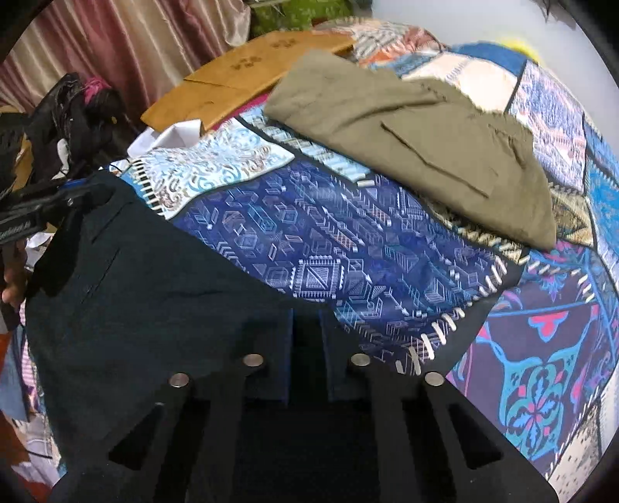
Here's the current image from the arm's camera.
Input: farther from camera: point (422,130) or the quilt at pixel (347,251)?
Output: Point (422,130).
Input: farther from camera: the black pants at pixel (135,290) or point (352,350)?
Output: The black pants at pixel (135,290).
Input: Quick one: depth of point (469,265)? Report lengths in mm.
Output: Approximately 143 mm.
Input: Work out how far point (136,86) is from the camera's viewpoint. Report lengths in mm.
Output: Approximately 791 mm.
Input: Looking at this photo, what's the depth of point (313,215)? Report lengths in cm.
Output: Approximately 16.7 cm.
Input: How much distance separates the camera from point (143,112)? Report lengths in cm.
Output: Approximately 93.1 cm.
